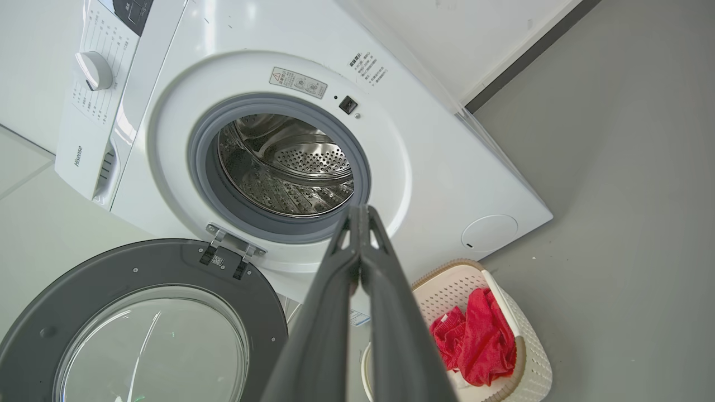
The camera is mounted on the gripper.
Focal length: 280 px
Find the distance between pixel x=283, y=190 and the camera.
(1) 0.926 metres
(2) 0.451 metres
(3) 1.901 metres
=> (1)
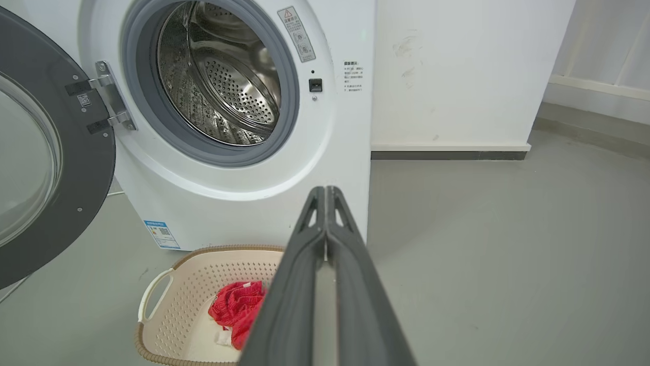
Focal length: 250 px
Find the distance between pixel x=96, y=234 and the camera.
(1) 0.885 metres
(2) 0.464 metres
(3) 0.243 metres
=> (1)
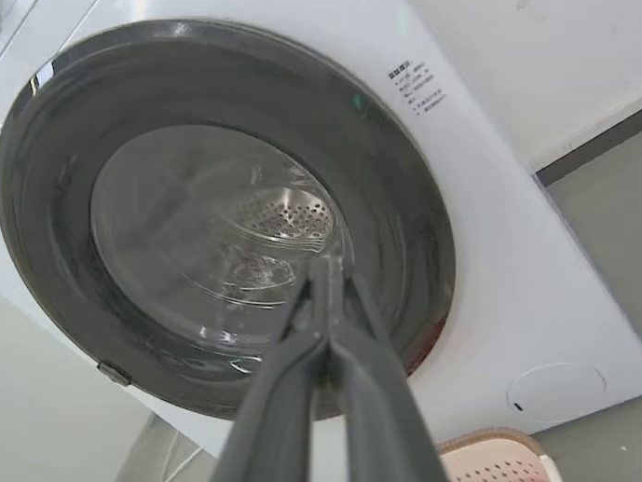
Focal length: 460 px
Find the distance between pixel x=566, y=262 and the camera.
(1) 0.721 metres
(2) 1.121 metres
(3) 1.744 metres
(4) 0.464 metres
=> (4)
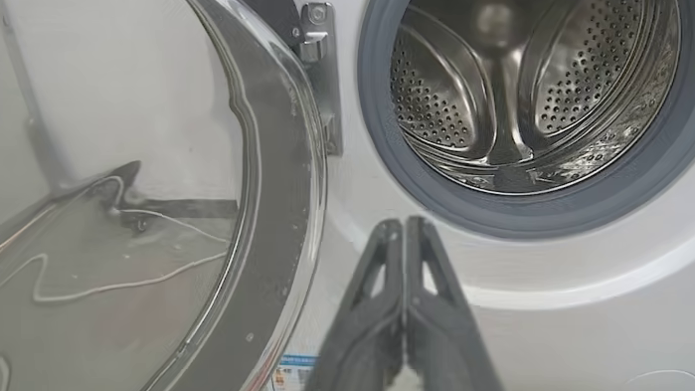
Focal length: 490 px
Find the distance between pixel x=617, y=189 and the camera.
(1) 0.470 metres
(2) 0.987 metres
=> (1)
